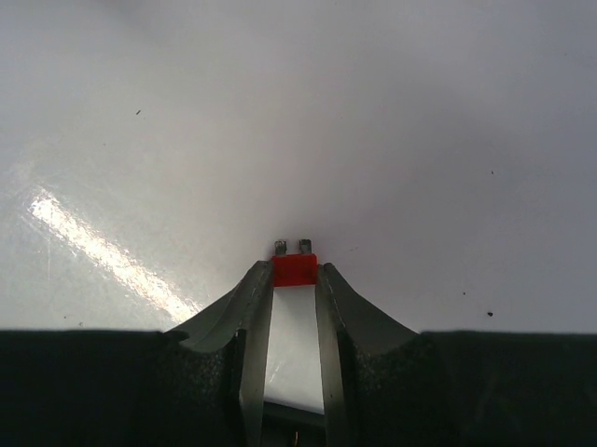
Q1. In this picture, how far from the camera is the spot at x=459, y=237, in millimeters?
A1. 154 mm

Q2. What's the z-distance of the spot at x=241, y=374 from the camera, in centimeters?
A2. 6.6 cm

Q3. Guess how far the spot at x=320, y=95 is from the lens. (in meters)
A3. 0.138 m

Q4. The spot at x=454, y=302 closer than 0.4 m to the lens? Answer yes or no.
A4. yes

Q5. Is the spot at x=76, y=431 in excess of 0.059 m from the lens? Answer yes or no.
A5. no

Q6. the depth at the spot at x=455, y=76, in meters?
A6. 0.139 m

